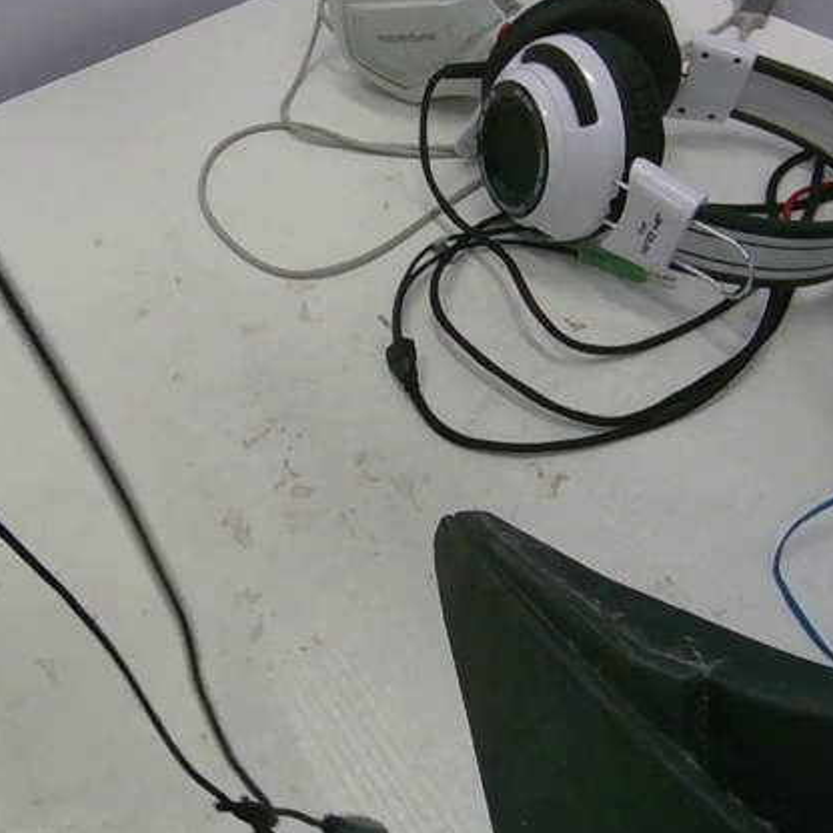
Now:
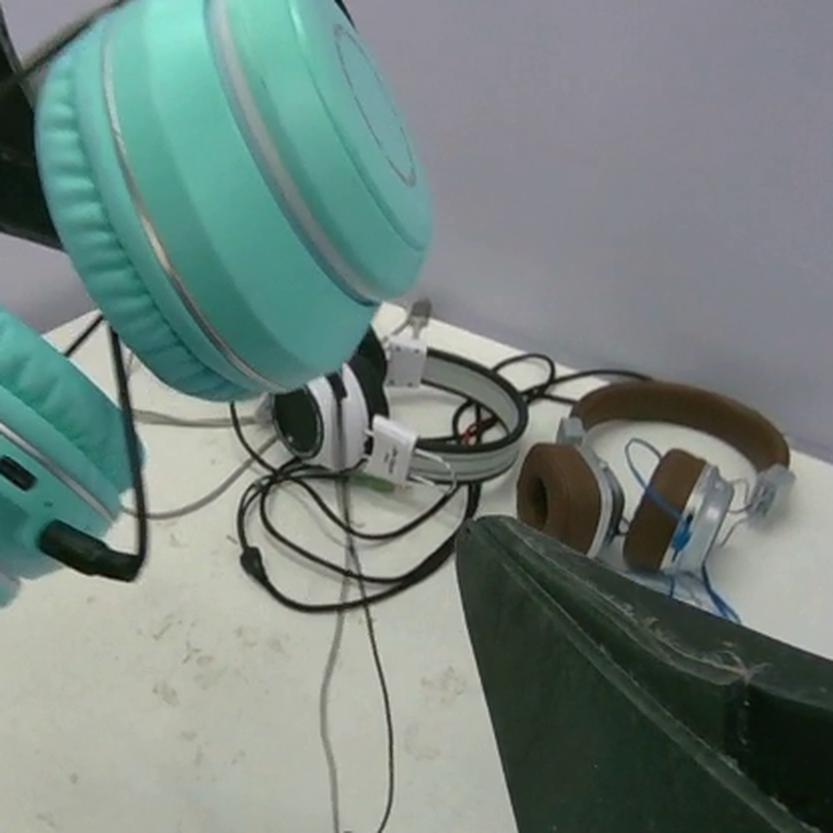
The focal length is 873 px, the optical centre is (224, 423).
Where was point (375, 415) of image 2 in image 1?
[637, 159]
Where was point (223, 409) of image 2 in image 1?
[410, 132]
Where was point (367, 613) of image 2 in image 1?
[554, 464]
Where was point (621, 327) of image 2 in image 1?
out of view
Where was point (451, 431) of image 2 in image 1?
[764, 197]
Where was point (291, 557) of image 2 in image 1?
[461, 361]
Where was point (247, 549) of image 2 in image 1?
[399, 340]
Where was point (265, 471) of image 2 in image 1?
[454, 228]
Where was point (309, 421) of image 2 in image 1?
[528, 159]
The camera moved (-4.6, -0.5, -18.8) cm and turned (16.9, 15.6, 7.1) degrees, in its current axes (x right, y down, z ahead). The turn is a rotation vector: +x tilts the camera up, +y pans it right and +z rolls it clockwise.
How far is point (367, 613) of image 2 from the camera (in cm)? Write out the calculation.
Same point in image 1: (554, 464)
Lens distortion: small
With the camera's turn undone = (554, 464) rotated by (-16.9, -15.6, -7.1) degrees = (329, 696)
Parallax in y = 696 - 613 = 83 px
Pixels from centre = 696 - 423 = 273 px
Depth = (focal length * move down - pixels from centre * move ahead) / parallax = (873 * (-0.5) - 273 * (-18.8)) / 83 = (-436.5 - (-5132.4)) / 83 = 4695.9 / 83 = 56.6 cm
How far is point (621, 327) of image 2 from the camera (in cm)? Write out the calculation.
Same point in image 1: out of view, so can't triangulate
Depth by eye: about 73.0 cm
